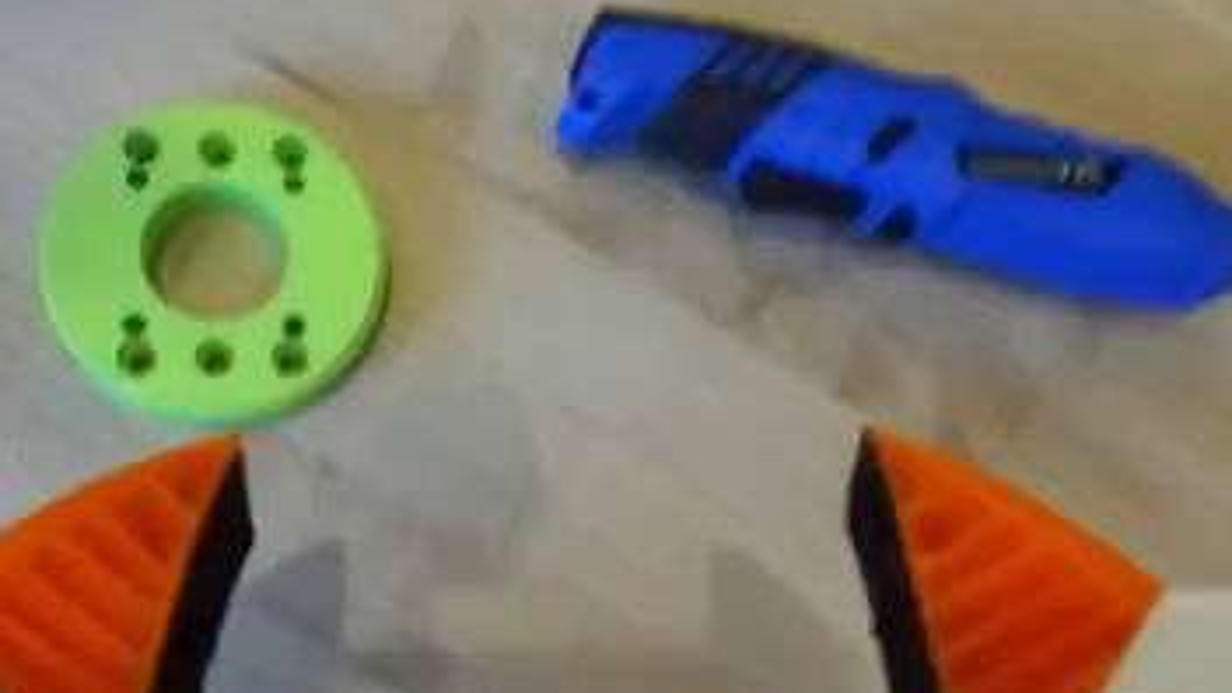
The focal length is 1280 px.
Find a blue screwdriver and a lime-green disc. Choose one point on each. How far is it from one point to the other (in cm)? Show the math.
Blue screwdriver: pixel (859, 145), depth ~ 35.0 cm
Lime-green disc: pixel (218, 372), depth ~ 33.4 cm
Gap across the image ~ 18.3 cm
Depth gap = 35.0 - 33.4 = 1.6 cm
Distance = sqrt(gap across the image**2 + depth gap**2) = sqrt(18.3**2 + 1.6**2) = 18.4 cm
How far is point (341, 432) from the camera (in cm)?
34.9
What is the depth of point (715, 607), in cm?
35.6
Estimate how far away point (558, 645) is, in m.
0.35
